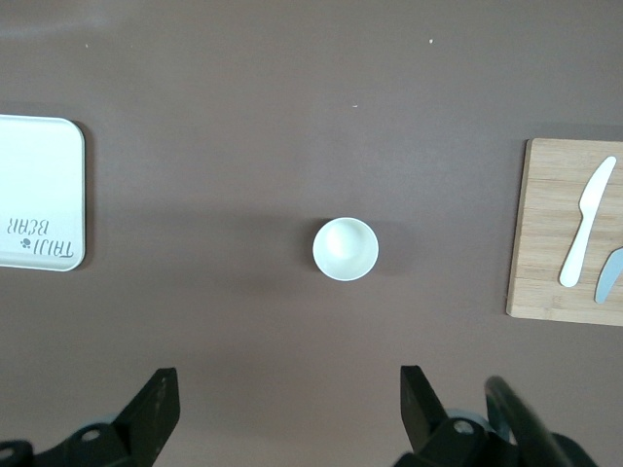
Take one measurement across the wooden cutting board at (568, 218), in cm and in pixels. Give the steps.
True size ~ 23.5 cm
Edges: (564, 320), (572, 140)
Size in the image = sqrt((572 - 564)**2 + (320 - 140)**2) = 180 px
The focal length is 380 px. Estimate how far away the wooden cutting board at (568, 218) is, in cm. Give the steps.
Depth = focal length * true size / size in the image = 380 * 23.5 / 180 = 49.6 cm
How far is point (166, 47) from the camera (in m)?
0.51
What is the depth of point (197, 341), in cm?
55.8
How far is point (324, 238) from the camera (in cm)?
49.7
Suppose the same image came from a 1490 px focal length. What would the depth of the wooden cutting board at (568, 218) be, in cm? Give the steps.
Depth = focal length * true size / size in the image = 1490 * 23.5 / 180 = 194.5 cm
